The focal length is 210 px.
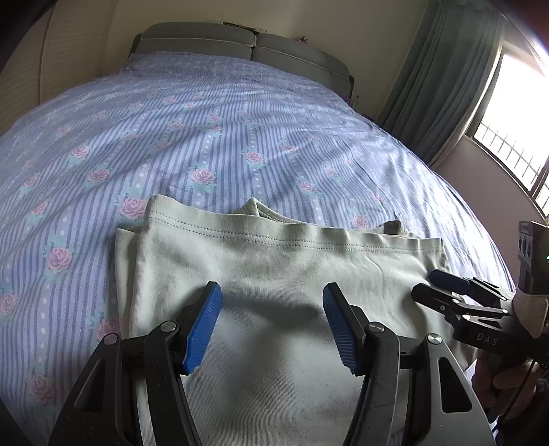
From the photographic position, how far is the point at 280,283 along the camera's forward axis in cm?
12.4

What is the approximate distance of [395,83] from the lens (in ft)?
5.095

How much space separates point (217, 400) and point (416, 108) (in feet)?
7.493

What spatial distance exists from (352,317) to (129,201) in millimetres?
160

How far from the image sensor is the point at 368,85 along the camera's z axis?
5.423 ft

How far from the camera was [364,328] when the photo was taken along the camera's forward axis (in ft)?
0.236

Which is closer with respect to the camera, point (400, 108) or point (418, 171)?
point (418, 171)

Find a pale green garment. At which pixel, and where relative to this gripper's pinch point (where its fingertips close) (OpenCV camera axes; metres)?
[275,261], offset (0.003, -0.016, 0.010)

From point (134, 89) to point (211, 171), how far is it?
42.2 centimetres

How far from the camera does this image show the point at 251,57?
1.141m

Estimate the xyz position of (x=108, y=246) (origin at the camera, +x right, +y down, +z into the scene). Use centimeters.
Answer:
(-10.4, 0.9, 10.5)

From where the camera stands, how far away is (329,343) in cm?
10.9

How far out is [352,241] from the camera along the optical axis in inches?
6.86

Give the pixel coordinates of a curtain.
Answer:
[443,79]

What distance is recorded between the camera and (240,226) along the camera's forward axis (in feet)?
0.464

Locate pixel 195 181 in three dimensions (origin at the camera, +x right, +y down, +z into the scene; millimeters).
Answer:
(-64, -43, 165)

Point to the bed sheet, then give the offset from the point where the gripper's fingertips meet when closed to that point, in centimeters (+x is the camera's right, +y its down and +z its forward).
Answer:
(206, 137), offset (-7.1, -13.9, 7.4)

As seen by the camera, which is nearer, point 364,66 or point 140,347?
point 140,347

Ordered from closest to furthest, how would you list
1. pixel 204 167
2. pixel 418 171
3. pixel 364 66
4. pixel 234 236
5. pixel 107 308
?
1. pixel 107 308
2. pixel 234 236
3. pixel 204 167
4. pixel 418 171
5. pixel 364 66

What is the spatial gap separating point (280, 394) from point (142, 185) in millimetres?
167
